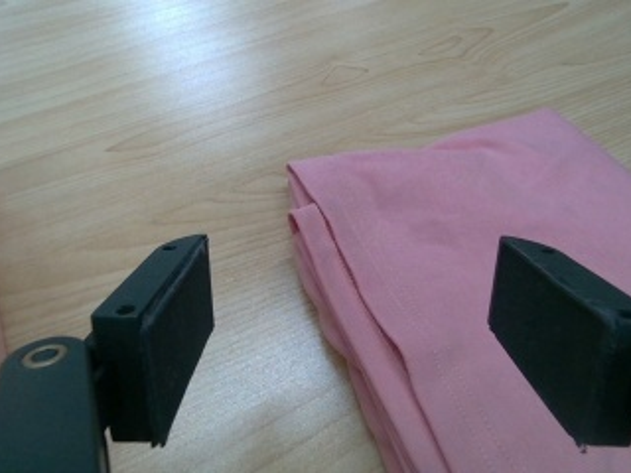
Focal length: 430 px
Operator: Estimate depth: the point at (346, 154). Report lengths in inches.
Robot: 7.8 inches
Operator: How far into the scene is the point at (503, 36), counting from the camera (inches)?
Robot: 11.2 inches
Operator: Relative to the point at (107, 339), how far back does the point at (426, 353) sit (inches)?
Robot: 2.9 inches
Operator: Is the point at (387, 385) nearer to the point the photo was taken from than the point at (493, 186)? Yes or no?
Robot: yes
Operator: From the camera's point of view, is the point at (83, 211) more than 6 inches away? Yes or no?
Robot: yes
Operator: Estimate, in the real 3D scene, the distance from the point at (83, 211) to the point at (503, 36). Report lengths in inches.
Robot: 10.9 inches
